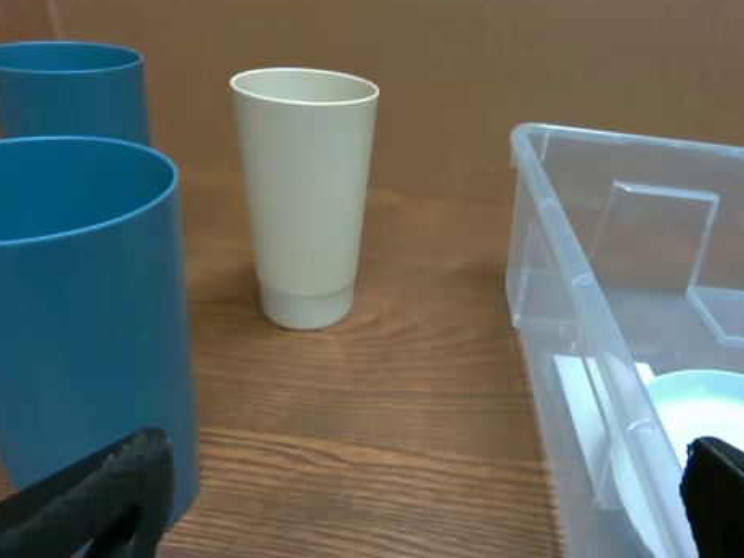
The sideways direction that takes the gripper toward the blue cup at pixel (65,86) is left.
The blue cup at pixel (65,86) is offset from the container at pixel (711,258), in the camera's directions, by 44.9 cm left, 9.3 cm up and 16.2 cm back.
